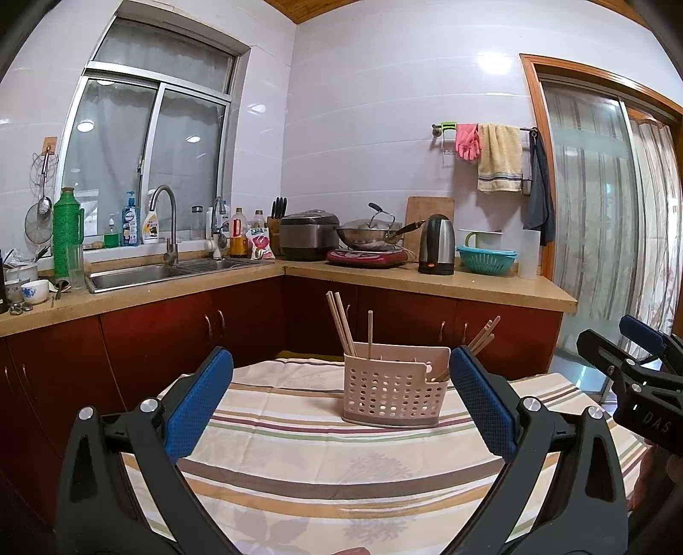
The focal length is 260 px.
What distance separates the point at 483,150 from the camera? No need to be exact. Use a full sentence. The point at 483,150 is at a depth of 105 cm.
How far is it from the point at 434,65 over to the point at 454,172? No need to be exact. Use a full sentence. As the crow flies, the point at 434,65 to the point at 454,172 is 74 cm.
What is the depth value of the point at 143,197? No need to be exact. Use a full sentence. The picture puts the point at 143,197 at a depth of 106 cm.
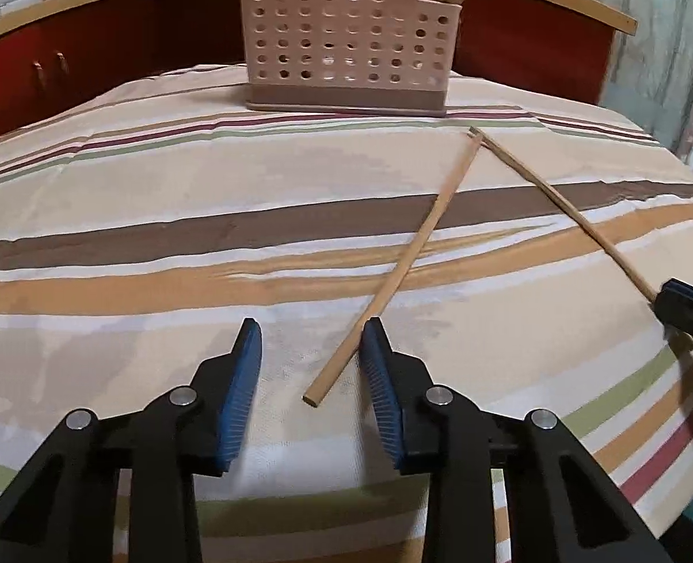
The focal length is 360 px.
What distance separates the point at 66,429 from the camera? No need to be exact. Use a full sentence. The point at 66,429 is at a depth of 6 cm.
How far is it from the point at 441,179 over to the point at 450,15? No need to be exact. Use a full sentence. As the crow flies, the point at 441,179 to the point at 450,15 is 15 cm.
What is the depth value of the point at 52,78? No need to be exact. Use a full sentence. The picture puts the point at 52,78 at a depth of 45 cm.
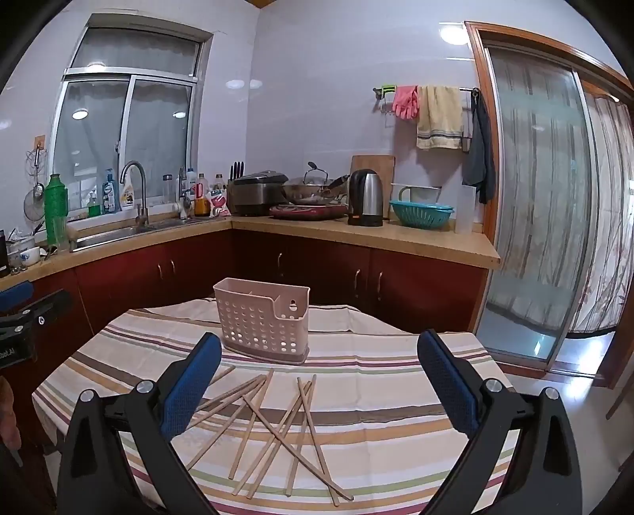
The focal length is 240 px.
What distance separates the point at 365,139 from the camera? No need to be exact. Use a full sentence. The point at 365,139 is at a depth of 124 cm.
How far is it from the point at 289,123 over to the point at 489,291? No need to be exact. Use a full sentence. As the crow flies, the point at 289,123 to the point at 489,291 is 174 cm.
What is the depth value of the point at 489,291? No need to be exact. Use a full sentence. The picture puts the point at 489,291 at a depth of 124 cm.
